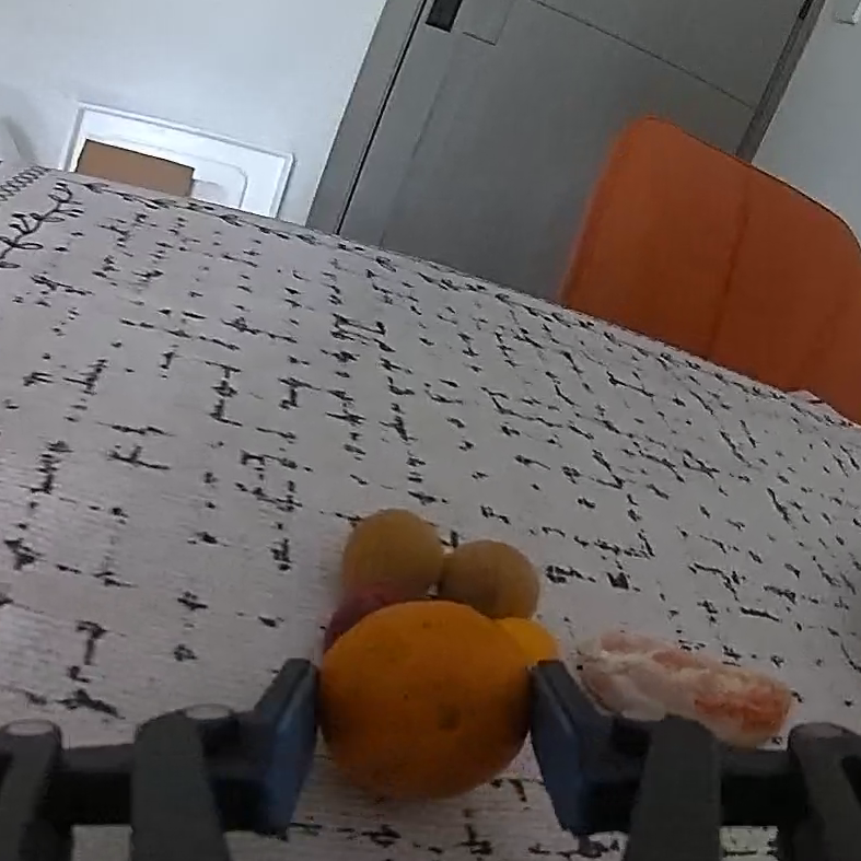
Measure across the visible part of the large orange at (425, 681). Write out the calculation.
Real span ≈ 3.5 cm
Opposite edges: (425, 601), (425, 798)
Span in the image = 798 - 601 = 197 px
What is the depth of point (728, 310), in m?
0.850
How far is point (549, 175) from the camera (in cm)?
165.7
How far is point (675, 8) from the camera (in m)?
1.472
